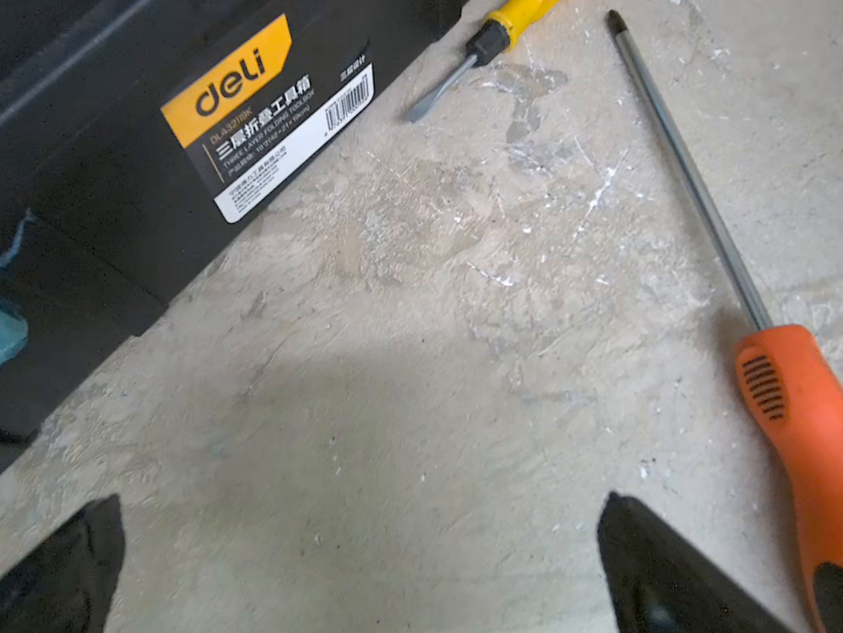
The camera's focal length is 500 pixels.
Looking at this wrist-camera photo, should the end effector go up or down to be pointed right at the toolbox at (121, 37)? Looks like up.
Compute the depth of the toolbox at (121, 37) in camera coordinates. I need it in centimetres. Somewhere near 11.7 centimetres.
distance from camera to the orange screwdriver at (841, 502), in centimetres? It's 13.2 centimetres away.
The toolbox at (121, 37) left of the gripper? yes
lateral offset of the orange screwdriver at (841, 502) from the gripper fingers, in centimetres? Should be 12.6 centimetres right.
